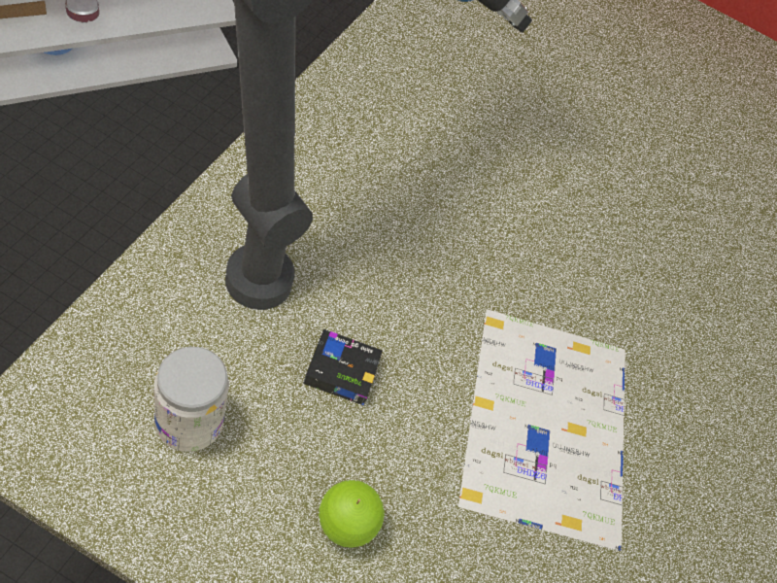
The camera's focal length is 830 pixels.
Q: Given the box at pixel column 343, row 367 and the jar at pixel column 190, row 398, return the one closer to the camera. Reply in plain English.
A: The jar is closest.
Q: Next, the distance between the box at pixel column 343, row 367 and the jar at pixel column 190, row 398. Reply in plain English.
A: My estimate is 9.0 in.
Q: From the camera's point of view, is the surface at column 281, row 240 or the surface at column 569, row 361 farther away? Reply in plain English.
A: Probably the surface at column 569, row 361.
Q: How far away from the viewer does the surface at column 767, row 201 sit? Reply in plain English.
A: That's 57.0 in.
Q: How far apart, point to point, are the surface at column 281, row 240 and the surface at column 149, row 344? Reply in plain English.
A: Best guess: 8.5 in.
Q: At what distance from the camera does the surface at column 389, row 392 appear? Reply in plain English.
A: Approximately 42.2 in.
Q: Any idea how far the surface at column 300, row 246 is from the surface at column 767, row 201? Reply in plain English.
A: Roughly 32.9 in.
